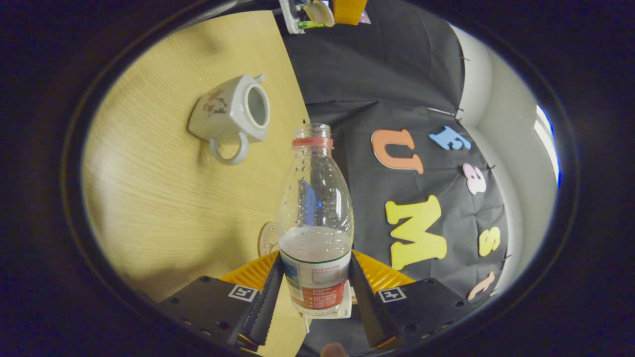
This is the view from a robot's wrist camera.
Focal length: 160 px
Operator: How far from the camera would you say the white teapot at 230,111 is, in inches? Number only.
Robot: 3.9
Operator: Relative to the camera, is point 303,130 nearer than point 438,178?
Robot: Yes.
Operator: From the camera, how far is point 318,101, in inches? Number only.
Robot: 40.4
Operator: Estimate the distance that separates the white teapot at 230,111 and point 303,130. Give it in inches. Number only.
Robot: 2.5
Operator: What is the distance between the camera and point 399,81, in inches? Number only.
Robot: 33.3
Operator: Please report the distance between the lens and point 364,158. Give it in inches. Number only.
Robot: 31.9
